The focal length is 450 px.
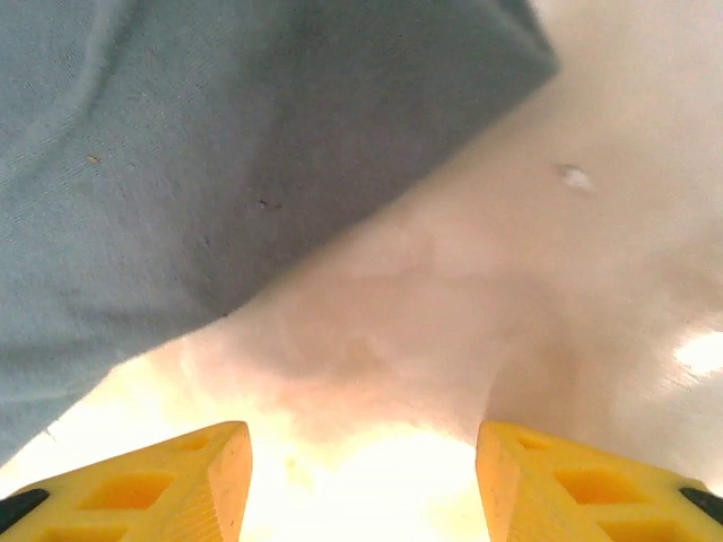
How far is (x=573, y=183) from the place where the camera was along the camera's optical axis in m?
0.084

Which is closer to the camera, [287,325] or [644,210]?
[644,210]

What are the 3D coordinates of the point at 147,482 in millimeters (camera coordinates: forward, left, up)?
(71, 35, -33)

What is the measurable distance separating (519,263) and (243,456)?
6.7 cm

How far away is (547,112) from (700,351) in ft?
0.178

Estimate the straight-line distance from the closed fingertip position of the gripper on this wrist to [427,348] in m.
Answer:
0.024

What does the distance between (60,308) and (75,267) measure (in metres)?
0.014

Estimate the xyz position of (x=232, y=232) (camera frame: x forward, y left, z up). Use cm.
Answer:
(10.5, 3.1, 1.0)

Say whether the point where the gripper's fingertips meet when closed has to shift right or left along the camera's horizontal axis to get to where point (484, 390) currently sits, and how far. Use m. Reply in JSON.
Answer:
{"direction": "right", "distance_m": 0.026}

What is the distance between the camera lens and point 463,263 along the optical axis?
92 mm

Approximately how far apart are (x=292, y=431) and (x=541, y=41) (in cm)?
10.1

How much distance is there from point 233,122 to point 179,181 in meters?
0.020

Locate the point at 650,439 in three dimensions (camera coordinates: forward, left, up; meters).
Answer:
(0.089, -0.058, -0.033)

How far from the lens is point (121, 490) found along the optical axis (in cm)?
7.0

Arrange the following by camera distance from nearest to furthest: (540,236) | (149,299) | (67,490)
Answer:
(67,490) → (540,236) → (149,299)

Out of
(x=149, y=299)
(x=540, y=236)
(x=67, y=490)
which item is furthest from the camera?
(x=149, y=299)

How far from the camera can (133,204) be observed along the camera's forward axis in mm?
111

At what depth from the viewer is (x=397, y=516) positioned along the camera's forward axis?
10.7cm

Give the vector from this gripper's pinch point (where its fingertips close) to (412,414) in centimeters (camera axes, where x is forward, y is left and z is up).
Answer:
(0.8, -1.1, 0.4)

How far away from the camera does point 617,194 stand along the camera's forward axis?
83 millimetres

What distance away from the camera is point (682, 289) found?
0.083 metres

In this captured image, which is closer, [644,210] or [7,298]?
[644,210]

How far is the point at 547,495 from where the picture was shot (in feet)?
0.205

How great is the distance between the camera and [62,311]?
0.123 metres

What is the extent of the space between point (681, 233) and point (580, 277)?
0.062ft

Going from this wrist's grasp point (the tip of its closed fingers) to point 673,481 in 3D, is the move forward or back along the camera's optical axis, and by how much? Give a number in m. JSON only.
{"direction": "back", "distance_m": 0.028}
